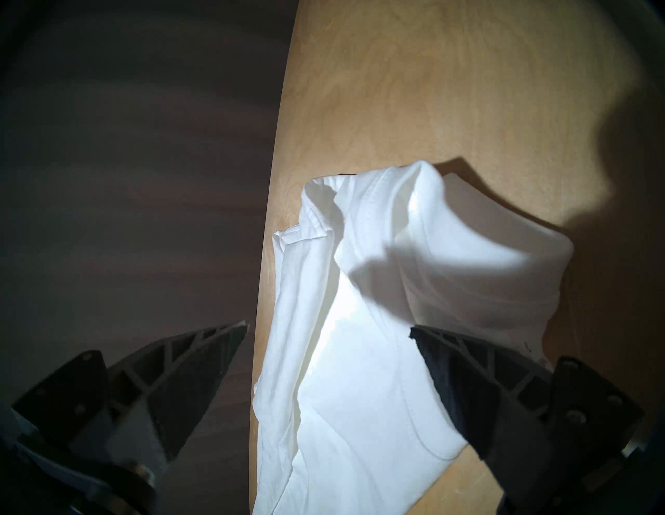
Question: Camera-to-shirt at x=360, y=377 range?
1. 34 cm
2. 8 cm
3. 4 cm
4. 17 cm
Answer: 4

Question: Next: the spot at pixel x=311, y=408 or the spot at pixel x=170, y=111, which is closer to the camera?
1. the spot at pixel x=170, y=111
2. the spot at pixel x=311, y=408
Answer: 2

Question: How far do you reckon the spot at pixel x=201, y=140 is from the shirt at x=360, y=377?
1. 20 cm
2. 31 cm
3. 74 cm
4. 48 cm
Answer: 3

Question: Please report the distance between the lens and the spot at pixel x=468, y=69.
1. 5 cm
2. 11 cm
Answer: 2

Question: Is the spot at pixel x=382, y=88 more remote from the camera than the spot at pixel x=510, y=353?
1. No
2. Yes
Answer: 2

Question: Find the depth of the spot at pixel x=358, y=384.
1. 29 cm
2. 17 cm
Answer: 2

